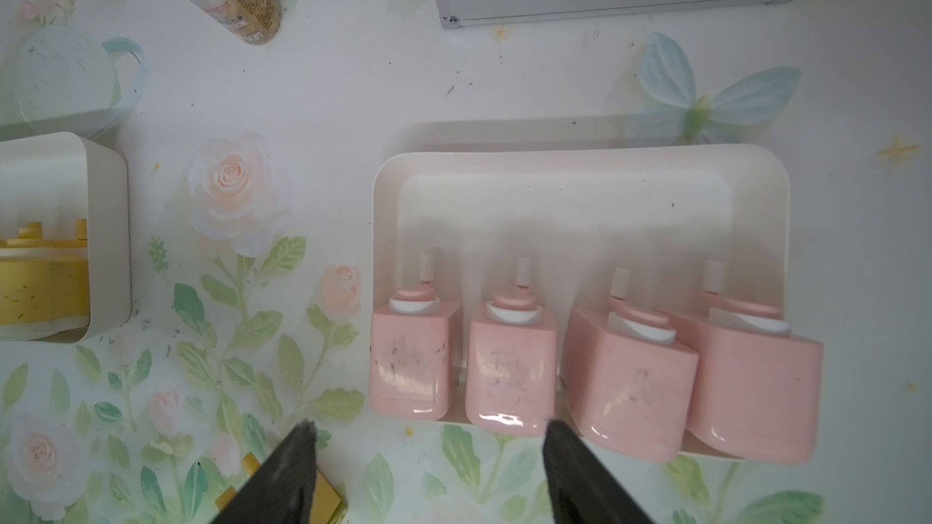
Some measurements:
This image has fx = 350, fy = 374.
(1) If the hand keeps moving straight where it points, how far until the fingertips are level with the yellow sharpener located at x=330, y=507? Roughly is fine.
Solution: The yellow sharpener located at x=330, y=507 is 11 centimetres ahead.
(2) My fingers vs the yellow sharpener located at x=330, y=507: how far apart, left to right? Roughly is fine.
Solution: My estimate is 9 centimetres to the left.
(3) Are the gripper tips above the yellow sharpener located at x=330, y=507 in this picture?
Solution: Yes.
